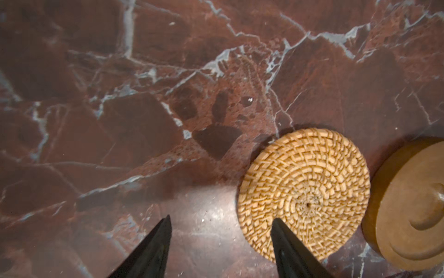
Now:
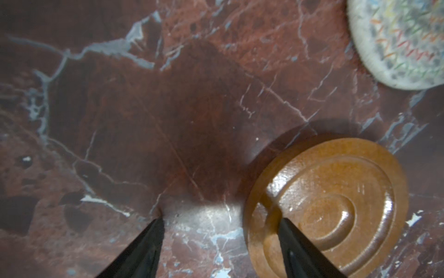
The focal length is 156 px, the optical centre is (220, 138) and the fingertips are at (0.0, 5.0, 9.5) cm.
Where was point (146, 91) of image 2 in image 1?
[343, 74]
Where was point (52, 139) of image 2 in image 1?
[272, 90]
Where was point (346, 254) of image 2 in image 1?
[433, 238]
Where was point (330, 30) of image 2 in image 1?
out of view
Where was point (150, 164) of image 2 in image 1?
[324, 126]
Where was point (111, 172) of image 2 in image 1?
[297, 126]
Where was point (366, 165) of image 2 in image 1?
out of view
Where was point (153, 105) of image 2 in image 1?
[343, 84]
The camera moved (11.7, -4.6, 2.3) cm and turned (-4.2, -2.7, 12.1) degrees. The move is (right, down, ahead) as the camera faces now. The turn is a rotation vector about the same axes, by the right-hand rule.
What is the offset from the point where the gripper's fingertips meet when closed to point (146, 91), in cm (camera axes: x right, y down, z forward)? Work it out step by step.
Match in image 1: (343, 74)
Lens distortion: small
With the camera's turn undone = (343, 74) rotated by (4.2, 2.7, -12.1) degrees = (342, 30)
Parallax in x = 342 - 146 = 196 px
Pixels from centre = 342 - 220 = 122 px
Depth = (focal length × move right - pixels from centre × move ahead) / parallax = (156 × 11.7 - 122 × 2.3) / 196 = (1825.2 - 280.6) / 196 = 1544.6 / 196 = 7.9 cm
Right of the camera ≈ -3.8 cm
Down from the camera ≈ -2.2 cm
Offset = (right, down, depth) - fingertips = (-3.8, -2.2, 7.9) - (0.0, 5.0, 9.5) = (-3.8, -7.2, -1.6) cm
Between the fingers? no
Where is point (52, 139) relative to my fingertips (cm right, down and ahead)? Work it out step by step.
Match in image 1: (272, 90)
Lens distortion: small
With the camera's turn undone = (272, 90) rotated by (4.2, 2.7, -12.1) degrees = (269, 65)
Parallax in x = 269 - 52 = 217 px
Pixels from centre = 269 - 220 = 49 px
Depth = (focal length × move right - pixels from centre × move ahead) / parallax = (156 × 11.7 - 49 × 2.3) / 217 = (1825.2 - 112.7) / 217 = 1712.5 / 217 = 7.9 cm
Right of the camera = (x - centre x) × depth / focal length = (52 - 220) × 7.9 / 156 = -8.5 cm
Down from the camera = (y - centre y) × depth / focal length = (139 - 138) × 7.9 / 156 = 0.1 cm
Offset = (right, down, depth) - fingertips = (-8.5, 0.1, 7.9) - (0.0, 5.0, 9.5) = (-8.5, -4.9, -1.6) cm
Between the fingers? no
